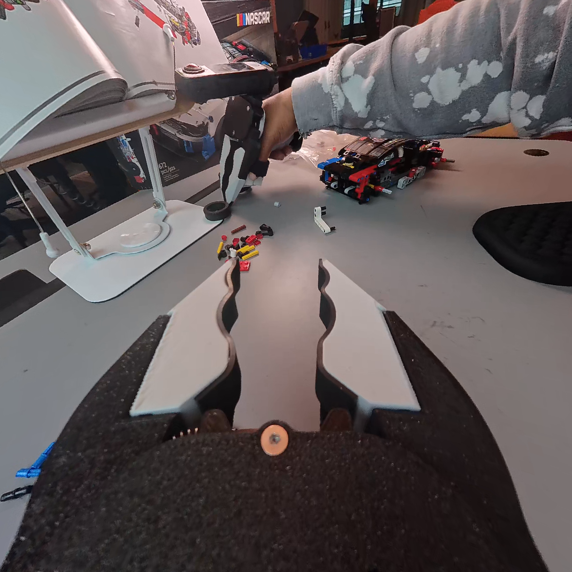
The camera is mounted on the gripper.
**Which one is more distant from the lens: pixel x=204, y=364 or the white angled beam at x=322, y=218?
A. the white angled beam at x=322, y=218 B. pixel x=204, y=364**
A

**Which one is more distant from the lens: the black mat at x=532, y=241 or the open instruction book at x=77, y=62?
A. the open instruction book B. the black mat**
B

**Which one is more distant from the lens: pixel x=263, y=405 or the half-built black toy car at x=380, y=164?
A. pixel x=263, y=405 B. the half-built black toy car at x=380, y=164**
B

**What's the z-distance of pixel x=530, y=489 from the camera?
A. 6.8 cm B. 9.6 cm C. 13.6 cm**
C

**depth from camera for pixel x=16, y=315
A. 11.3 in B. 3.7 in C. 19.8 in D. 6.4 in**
A

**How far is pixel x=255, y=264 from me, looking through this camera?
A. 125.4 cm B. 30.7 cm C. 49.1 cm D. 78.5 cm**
B

